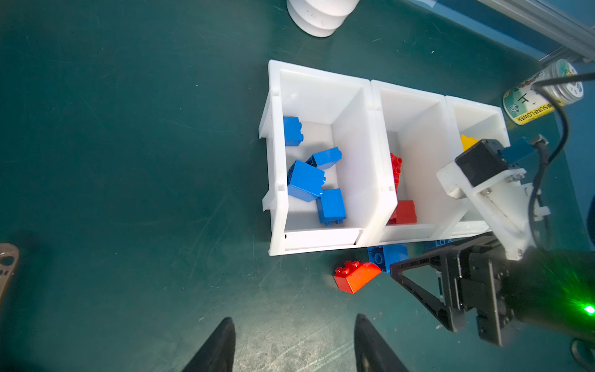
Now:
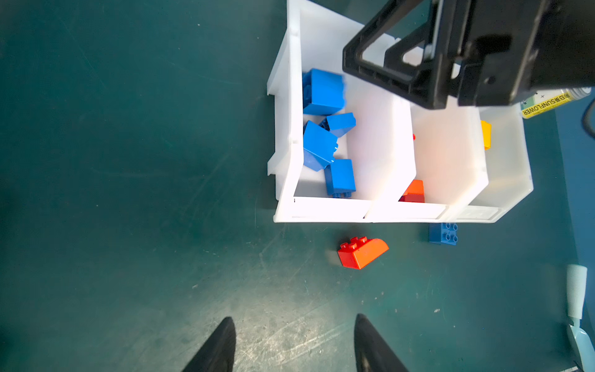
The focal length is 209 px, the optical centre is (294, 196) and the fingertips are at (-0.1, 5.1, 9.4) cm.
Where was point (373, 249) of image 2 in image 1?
[366, 273]
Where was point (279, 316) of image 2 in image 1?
[280, 342]
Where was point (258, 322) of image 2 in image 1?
[260, 349]
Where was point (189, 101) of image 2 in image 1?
[191, 153]
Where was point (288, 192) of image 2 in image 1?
[279, 230]
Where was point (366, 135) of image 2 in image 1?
[353, 165]
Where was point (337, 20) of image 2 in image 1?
[317, 75]
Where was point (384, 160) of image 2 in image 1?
[369, 189]
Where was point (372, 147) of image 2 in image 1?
[359, 177]
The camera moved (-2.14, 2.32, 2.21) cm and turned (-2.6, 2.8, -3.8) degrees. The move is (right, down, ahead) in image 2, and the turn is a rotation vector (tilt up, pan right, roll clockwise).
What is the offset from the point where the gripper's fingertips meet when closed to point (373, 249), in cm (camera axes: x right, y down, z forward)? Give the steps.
In image 1: (366, 273)
Lens distortion: small
With the camera's turn undone = (366, 273) rotated by (2.6, -2.8, 3.8) degrees = (349, 265)
Parallax in x = 349 - 373 = -24 px
Pixels from centre = 349 - 294 = 55 px
Depth = (focal length * move right - pixels from centre * move ahead) / parallax = (209 * (-2.14) - 55 * 2.21) / (-24) = (-447.26 - 121.55) / (-24) = -568.81 / (-24) = 23.7 cm
Right of the camera ≈ 9.0 cm
Down from the camera ≈ 5.6 cm
Offset = (right, down, depth) - fingertips = (9.0, 5.6, 23.7) - (-0.1, 5.1, 9.4) = (9.1, 0.5, 14.3) cm
Would closing now pinch that exact spot? no
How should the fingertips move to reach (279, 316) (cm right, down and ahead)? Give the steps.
In image 1: (280, 342)
Lens distortion: small
With the camera's turn undone = (280, 342) rotated by (2.6, -2.8, 3.8) degrees = (261, 328)
Parallax in x = 261 - 279 = -18 px
Pixels from centre = 261 - 294 = -33 px
Depth = (focal length * move right - pixels from centre * move ahead) / parallax = (209 * (-2.14) - (-33) * 2.21) / (-18) = (-447.26 - (-72.93)) / (-18) = -374.33 / (-18) = 20.8 cm
Right of the camera ≈ -1.5 cm
Down from the camera ≈ 11.2 cm
Offset = (right, down, depth) - fingertips = (-1.5, 11.2, 20.8) - (-0.1, 5.1, 9.4) = (-1.4, 6.1, 11.4) cm
Would closing now pinch that exact spot? no
